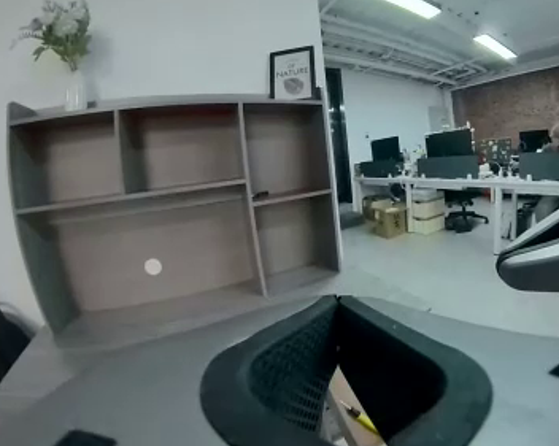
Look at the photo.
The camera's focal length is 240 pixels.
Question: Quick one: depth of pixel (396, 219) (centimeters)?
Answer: 303

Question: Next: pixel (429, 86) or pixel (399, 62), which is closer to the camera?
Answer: pixel (399, 62)

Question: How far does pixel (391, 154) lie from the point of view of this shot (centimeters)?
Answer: 319

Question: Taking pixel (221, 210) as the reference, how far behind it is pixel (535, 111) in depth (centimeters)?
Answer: 186

